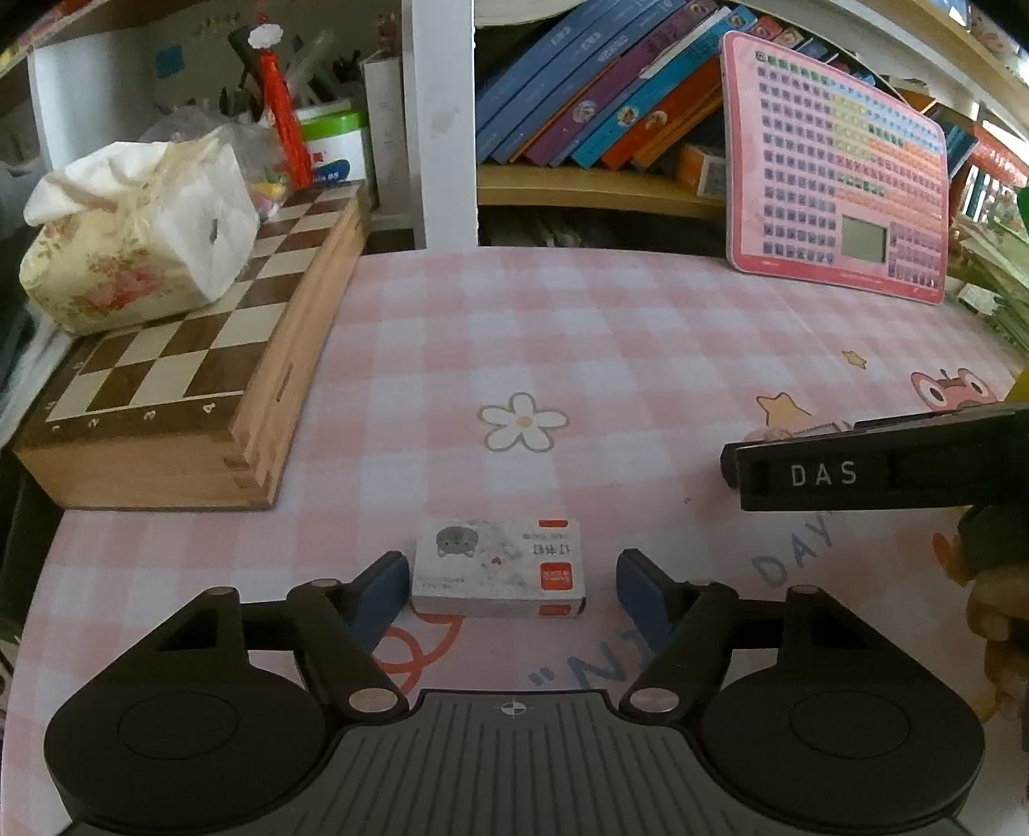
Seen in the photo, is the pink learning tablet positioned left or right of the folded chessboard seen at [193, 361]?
right
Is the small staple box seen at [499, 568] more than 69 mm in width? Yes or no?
no
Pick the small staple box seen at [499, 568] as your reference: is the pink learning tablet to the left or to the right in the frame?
right
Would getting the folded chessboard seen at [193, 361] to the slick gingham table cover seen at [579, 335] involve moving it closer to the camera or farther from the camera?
farther
